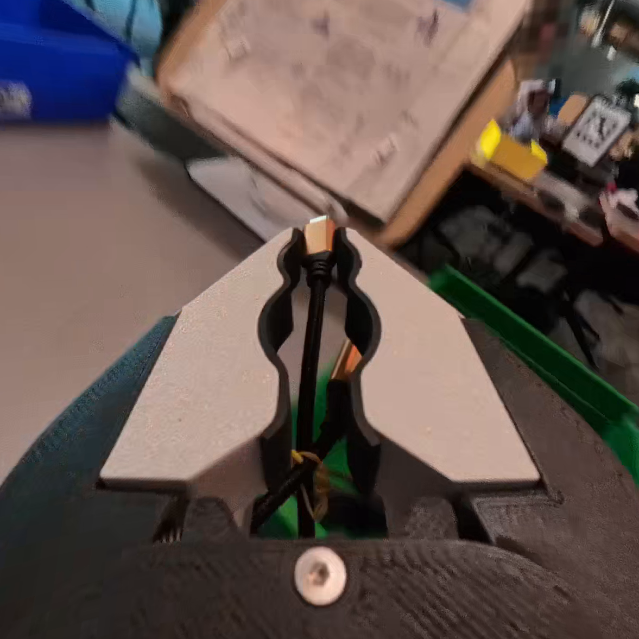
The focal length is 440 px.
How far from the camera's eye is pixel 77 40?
54.4 cm

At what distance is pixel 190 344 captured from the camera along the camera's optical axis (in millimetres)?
88

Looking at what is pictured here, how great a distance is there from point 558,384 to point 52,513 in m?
0.446

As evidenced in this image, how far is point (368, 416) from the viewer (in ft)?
0.246

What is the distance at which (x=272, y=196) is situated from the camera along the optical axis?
0.589m

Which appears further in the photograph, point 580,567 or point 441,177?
point 441,177

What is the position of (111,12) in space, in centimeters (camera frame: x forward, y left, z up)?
(330.6, 170.9, 252.8)

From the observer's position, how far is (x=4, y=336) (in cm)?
29.6

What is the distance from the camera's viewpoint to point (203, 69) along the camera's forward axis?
1.461ft

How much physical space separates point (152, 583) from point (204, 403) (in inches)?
1.12

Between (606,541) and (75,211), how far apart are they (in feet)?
1.519

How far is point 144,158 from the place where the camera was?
1.742 ft

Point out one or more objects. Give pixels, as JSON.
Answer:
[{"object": "black cable", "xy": [313, 359]}]

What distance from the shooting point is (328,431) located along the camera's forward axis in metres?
0.125

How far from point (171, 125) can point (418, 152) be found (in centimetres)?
40.9

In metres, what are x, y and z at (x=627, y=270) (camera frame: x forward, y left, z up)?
(1.547, -1.098, 0.186)
